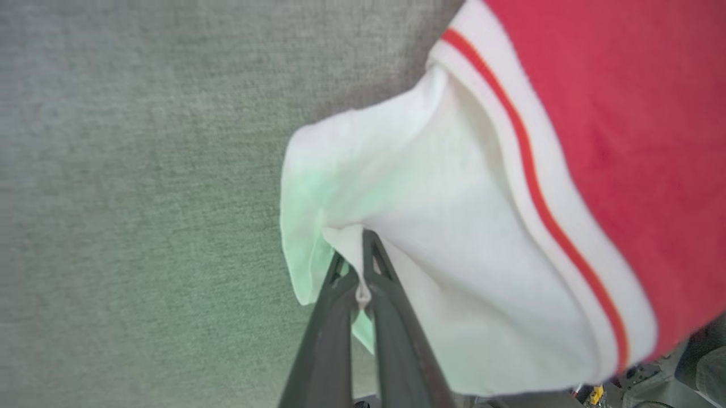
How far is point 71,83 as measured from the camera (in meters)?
0.070

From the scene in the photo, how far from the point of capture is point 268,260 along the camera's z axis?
3.74 inches

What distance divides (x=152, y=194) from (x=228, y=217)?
22 millimetres

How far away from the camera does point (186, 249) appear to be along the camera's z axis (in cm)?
8.7

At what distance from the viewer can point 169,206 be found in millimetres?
82

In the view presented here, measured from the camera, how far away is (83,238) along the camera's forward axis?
80mm

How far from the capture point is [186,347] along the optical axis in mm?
98

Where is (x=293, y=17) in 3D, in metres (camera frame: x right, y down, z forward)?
(-0.019, -0.049, 0.076)

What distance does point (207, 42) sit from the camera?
0.074m

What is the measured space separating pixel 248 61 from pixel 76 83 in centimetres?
4.5

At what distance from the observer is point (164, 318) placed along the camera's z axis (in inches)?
3.65

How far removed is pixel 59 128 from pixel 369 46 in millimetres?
90

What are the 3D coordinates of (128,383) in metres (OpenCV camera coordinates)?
(-0.088, 0.072, 0.099)

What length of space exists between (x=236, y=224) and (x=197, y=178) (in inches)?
0.71

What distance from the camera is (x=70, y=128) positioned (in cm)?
7.2

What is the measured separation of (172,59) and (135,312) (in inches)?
3.24

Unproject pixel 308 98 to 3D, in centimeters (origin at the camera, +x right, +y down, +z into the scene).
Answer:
(-1.6, -2.9, 8.4)
